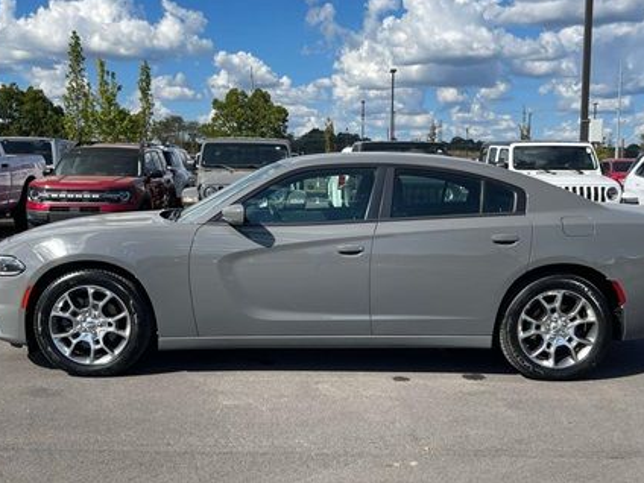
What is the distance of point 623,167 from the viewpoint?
99.3ft

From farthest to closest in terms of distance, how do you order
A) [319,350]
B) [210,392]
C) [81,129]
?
1. [81,129]
2. [319,350]
3. [210,392]

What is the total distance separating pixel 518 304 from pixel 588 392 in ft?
2.44

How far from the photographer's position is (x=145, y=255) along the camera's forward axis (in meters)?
5.62

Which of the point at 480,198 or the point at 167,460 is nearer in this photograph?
the point at 167,460

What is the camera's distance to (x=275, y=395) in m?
5.35

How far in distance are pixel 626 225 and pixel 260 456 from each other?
315 cm

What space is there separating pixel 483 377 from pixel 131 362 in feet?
8.12

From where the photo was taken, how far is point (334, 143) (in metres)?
47.5

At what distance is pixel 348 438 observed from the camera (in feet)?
15.0

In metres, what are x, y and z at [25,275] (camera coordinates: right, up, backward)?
(-2.05, -0.24, -5.69)

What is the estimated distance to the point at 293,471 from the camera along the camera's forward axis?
4.12 m

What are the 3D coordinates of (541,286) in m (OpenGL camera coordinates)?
(1.52, -0.31, -5.71)

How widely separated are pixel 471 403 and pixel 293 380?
124cm

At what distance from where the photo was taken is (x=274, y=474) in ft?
13.4

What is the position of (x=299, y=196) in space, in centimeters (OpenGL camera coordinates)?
(-15, 31, -578)

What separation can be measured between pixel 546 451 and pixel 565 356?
148 cm

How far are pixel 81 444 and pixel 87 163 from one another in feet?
34.2

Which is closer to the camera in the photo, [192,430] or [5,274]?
[192,430]

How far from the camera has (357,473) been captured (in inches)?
161

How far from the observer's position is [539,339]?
5.76m

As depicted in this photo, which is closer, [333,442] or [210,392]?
[333,442]

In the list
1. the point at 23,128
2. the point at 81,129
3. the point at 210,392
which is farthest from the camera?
the point at 23,128
